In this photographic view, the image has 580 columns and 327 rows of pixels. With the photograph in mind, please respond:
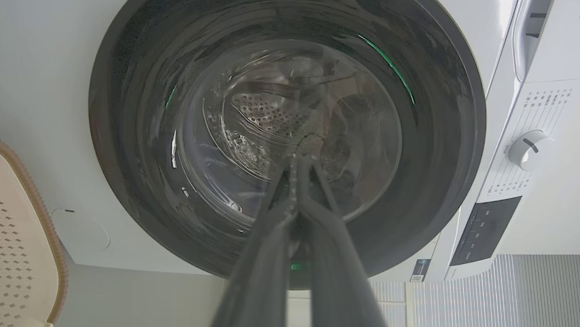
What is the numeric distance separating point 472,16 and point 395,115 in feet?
0.436

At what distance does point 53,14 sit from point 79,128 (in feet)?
0.517

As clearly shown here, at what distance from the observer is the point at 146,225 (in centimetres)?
47.0

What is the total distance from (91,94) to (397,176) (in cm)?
41.1

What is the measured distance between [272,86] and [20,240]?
0.424 meters

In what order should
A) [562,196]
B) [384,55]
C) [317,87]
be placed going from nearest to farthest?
[384,55] → [317,87] → [562,196]

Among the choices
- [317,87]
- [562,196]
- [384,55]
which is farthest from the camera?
[562,196]

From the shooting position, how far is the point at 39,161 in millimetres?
496

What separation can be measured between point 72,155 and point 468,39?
57.5 centimetres

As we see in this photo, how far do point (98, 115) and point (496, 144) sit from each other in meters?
0.538

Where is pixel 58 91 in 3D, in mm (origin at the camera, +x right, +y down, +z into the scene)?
(-320, -99, 418)

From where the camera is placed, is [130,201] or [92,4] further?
[130,201]

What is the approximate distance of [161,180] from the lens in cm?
44.6

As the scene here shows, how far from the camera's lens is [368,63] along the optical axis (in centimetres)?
32.5

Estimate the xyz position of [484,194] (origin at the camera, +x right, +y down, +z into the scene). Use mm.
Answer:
(304, 49, 460)

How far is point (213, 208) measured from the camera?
0.479 meters

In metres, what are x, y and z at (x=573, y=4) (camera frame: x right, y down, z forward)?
(0.325, -0.181, 0.306)

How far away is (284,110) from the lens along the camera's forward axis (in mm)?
438

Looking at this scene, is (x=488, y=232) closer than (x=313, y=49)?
No

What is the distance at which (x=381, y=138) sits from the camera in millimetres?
409

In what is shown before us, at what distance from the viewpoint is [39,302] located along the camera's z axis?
0.458m

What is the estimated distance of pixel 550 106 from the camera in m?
0.386

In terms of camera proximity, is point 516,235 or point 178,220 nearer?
point 178,220
